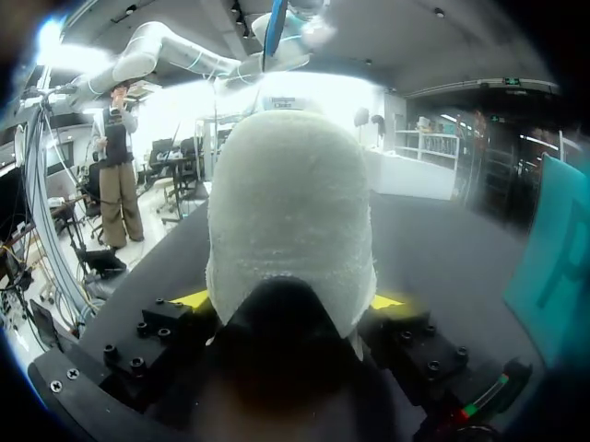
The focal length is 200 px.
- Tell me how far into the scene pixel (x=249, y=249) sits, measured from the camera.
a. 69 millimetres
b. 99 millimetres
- a
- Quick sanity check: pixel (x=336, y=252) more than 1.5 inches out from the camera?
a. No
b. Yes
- b
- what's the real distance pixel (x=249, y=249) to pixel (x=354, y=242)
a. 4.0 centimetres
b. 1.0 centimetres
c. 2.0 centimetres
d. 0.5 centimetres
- a
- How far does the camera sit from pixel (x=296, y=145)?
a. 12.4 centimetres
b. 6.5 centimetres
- b
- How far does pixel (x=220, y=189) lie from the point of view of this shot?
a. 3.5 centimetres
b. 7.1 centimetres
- b
